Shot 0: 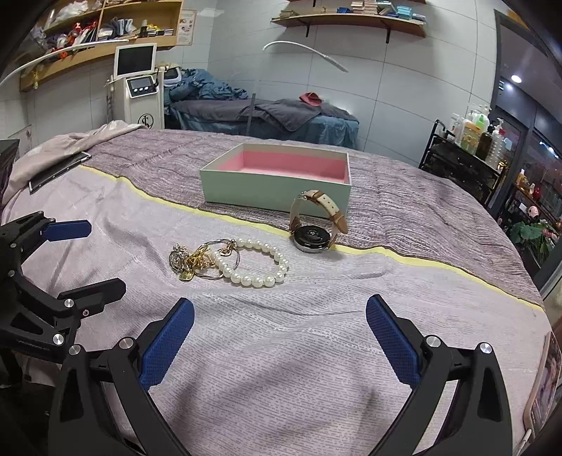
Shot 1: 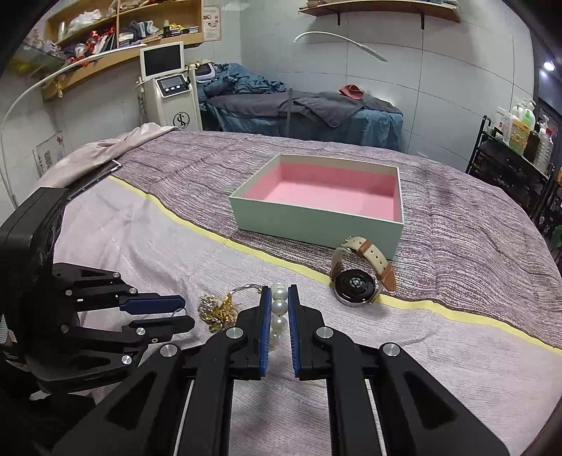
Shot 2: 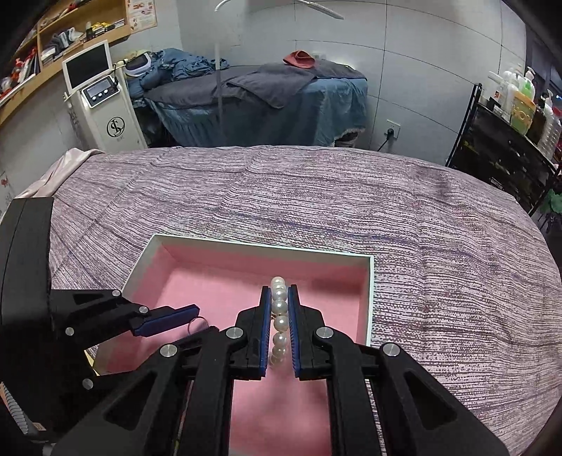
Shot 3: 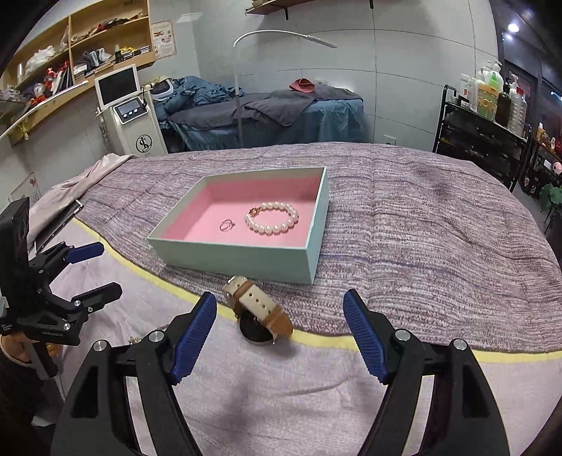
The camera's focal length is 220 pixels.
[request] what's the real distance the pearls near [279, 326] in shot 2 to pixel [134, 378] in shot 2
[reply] 8.0 cm
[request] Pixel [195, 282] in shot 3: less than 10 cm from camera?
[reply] no
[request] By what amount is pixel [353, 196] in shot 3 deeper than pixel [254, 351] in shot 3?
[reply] 12.4 cm
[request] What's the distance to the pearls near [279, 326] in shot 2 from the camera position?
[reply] 11.1 cm
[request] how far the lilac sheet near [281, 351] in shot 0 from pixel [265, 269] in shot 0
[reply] 8.2 cm
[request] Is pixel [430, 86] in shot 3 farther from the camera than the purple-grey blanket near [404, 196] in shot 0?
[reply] yes
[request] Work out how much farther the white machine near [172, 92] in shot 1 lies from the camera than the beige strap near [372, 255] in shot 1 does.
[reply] 93.5 cm
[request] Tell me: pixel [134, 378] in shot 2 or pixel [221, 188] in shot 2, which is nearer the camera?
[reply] pixel [134, 378] in shot 2
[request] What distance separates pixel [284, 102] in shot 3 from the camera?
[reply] 79.2 cm
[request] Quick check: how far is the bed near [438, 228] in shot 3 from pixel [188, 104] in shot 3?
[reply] 206.2 cm
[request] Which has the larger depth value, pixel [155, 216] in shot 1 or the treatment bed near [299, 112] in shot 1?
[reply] the treatment bed near [299, 112] in shot 1
